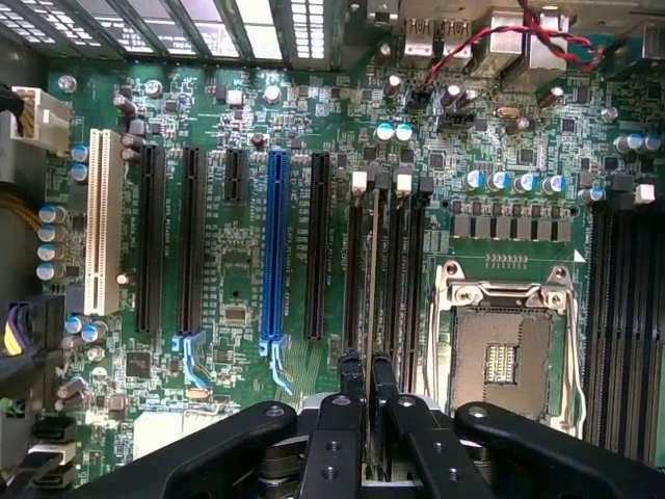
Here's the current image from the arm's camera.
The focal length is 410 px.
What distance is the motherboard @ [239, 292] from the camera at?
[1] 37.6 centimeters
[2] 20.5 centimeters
2
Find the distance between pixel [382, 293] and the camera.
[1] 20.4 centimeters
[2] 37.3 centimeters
1
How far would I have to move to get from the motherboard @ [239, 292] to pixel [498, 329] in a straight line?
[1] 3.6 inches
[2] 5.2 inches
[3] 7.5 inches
2
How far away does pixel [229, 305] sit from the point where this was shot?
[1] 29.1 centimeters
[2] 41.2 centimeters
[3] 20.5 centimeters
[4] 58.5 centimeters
3
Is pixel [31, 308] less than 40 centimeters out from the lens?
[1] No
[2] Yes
2
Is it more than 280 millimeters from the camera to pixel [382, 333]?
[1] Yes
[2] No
2
